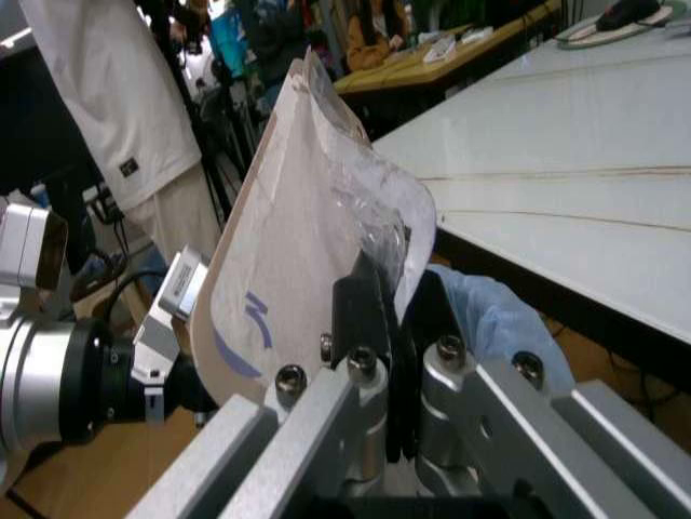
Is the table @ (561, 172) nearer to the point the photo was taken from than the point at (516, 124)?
yes
